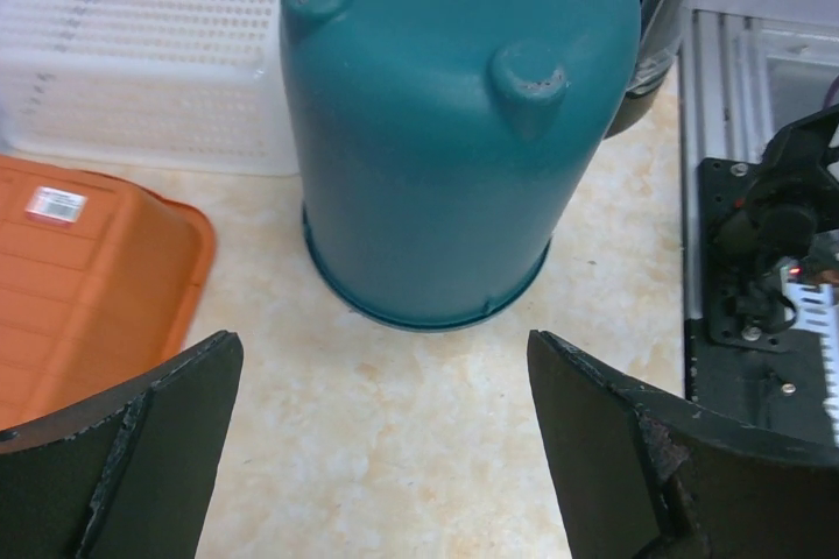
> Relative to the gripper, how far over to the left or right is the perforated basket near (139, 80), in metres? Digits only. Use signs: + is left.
0.223
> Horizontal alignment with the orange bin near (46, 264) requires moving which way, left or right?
left
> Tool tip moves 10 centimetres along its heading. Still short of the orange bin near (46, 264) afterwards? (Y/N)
Y
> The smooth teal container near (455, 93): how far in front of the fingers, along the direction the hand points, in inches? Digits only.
5.2
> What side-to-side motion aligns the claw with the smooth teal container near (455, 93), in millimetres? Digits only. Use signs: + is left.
-33
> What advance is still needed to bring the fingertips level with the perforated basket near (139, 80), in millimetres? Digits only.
352
